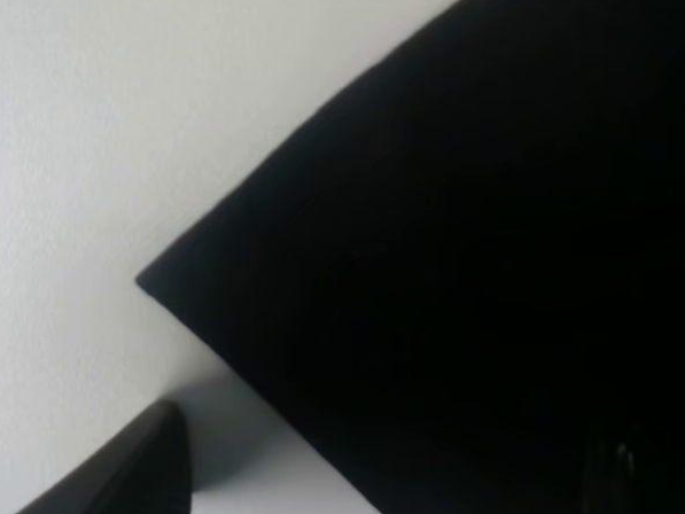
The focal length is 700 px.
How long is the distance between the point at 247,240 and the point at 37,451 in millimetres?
71

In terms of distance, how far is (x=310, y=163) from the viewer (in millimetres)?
90

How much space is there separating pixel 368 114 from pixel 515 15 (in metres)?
0.02

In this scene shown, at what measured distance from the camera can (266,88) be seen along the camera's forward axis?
0.371 feet

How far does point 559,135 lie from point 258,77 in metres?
0.05

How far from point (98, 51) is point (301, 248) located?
49 millimetres

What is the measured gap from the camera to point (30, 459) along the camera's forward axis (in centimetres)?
13.4

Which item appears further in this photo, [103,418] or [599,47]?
[103,418]

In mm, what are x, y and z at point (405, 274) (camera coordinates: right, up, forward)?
(8, -2, 92)

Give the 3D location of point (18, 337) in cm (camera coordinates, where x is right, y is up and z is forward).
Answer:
(-5.7, -1.4, 12.5)

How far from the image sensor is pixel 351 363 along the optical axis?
9.5cm

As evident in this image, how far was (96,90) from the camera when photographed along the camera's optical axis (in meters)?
0.11

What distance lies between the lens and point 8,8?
0.11 metres

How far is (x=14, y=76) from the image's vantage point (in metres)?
0.11

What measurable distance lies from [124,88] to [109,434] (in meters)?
0.06

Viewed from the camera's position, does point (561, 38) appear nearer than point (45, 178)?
Yes

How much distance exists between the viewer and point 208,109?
0.11 metres

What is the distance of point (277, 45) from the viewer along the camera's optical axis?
0.11 meters

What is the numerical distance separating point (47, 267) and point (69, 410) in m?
0.03

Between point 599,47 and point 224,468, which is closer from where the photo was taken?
point 599,47

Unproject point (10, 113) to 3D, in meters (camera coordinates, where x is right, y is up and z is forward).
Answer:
(-0.053, 0.023, 0.113)
